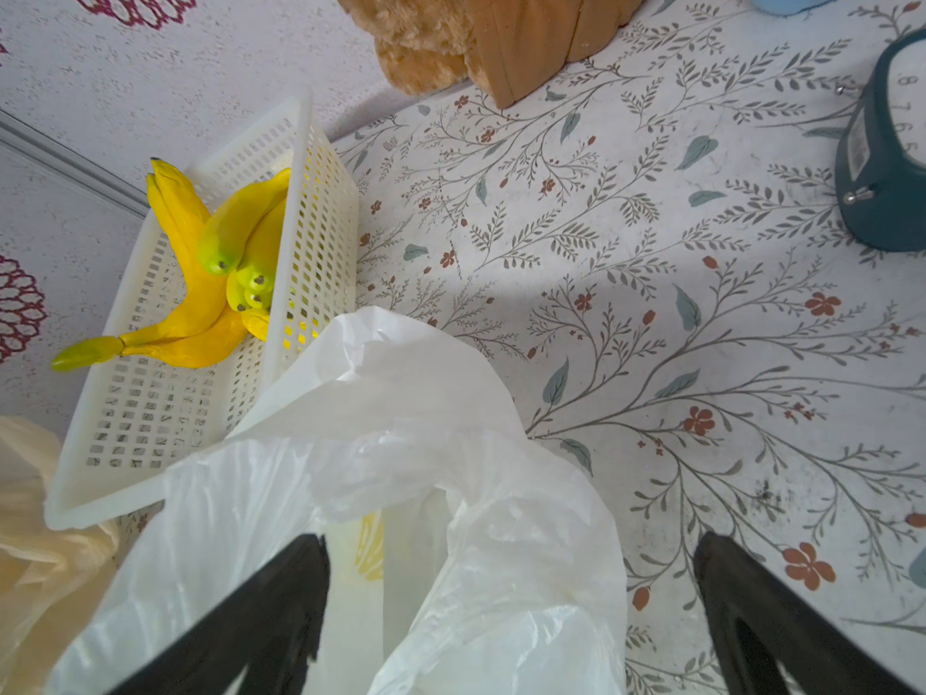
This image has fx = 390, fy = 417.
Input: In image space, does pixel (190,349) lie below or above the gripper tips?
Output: Above
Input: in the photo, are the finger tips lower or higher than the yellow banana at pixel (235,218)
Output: Lower
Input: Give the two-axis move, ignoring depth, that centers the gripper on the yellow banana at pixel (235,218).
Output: Left 25.8 centimetres; up 1.8 centimetres
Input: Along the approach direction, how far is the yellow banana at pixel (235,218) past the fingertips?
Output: Around 30.1 centimetres
